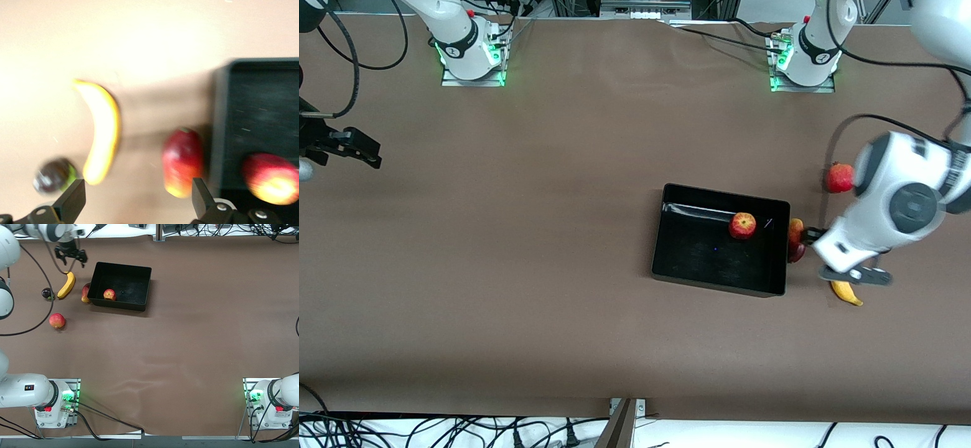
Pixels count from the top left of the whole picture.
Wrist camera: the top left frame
* **width of the mango-like fruit at pixel (183,161):** 68 mm.
